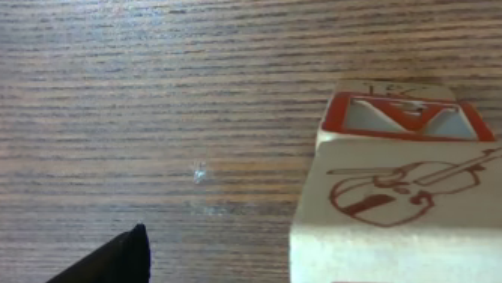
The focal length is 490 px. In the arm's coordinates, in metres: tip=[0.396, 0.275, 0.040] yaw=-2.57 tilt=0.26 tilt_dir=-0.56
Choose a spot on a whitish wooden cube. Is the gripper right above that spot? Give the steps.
Whitish wooden cube: at (444, 244)
Going straight down, the gripper lands at: (341, 165)
Offset right in the image ≈ 0.017 m
Offset up in the image ≈ 0.027 m (measured parallel to the ground, though from here the point appears below the landing spot)
Image right, in the arm's axes = (cos(yaw), sin(yaw)) = (cos(-2.57), sin(-2.57)) = (-0.841, -0.541)
Image up, in the arm's axes = (-sin(yaw), cos(yaw)) = (0.541, -0.841)
Move = offset right × image right + offset up × image up = 0.017 × (-0.841, -0.541) + 0.027 × (0.541, -0.841) = (0.000, -0.032) m
New position = tip + move = (0.396, 0.275) + (0.000, -0.032) = (0.396, 0.243) m
Length of the move = √(0.000² + (-0.032)²) = 0.032 m
Lined up (within 0.02 m)? 0.032 ≥ 0.02, so no
